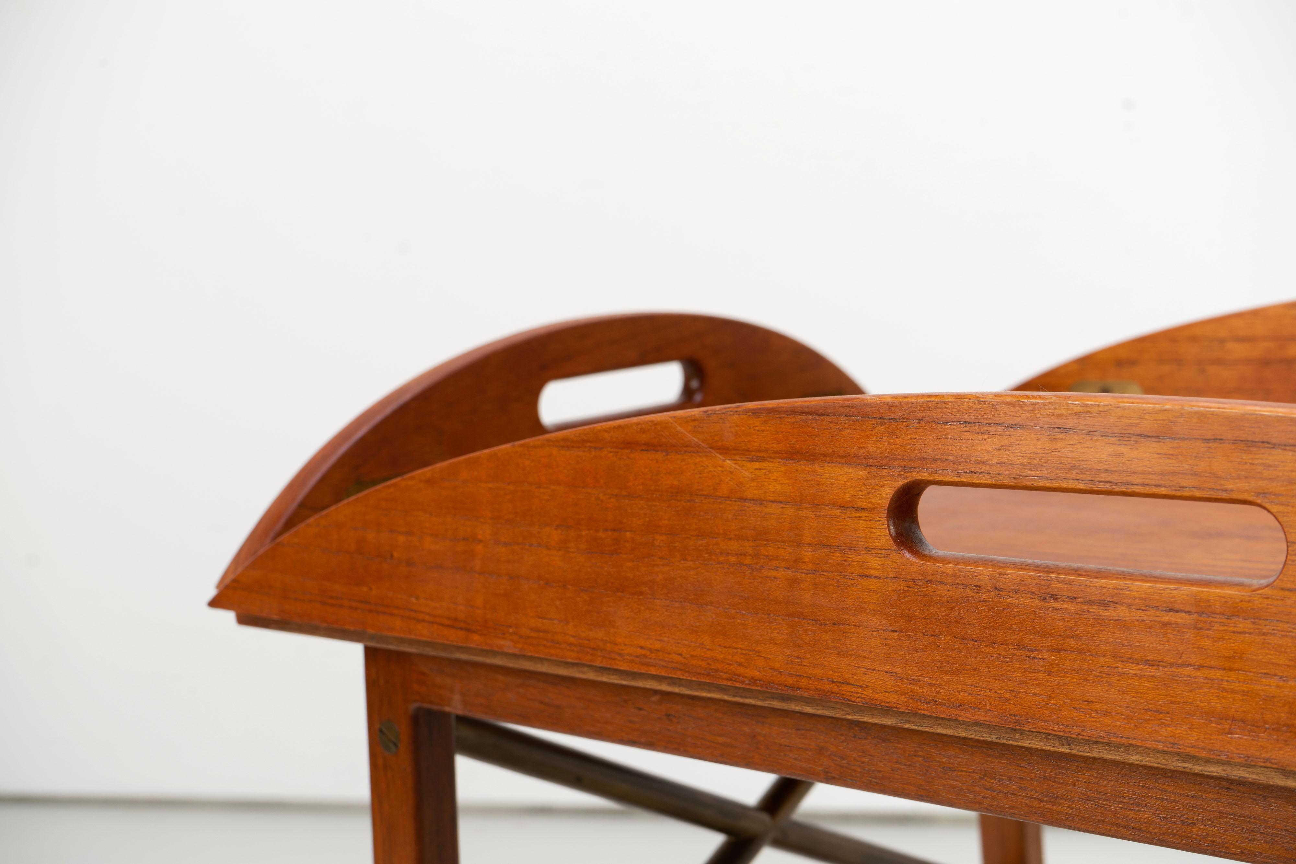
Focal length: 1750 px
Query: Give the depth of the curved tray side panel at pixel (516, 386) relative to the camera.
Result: Approx. 600 millimetres.
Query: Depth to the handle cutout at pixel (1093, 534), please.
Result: Approx. 493 millimetres.
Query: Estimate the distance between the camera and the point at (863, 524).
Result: Approx. 402 millimetres.
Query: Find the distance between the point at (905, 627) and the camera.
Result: Approx. 399 millimetres.
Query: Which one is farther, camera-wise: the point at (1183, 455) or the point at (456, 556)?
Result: The point at (456, 556).
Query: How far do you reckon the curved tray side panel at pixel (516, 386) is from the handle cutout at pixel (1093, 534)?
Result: Approx. 207 millimetres.
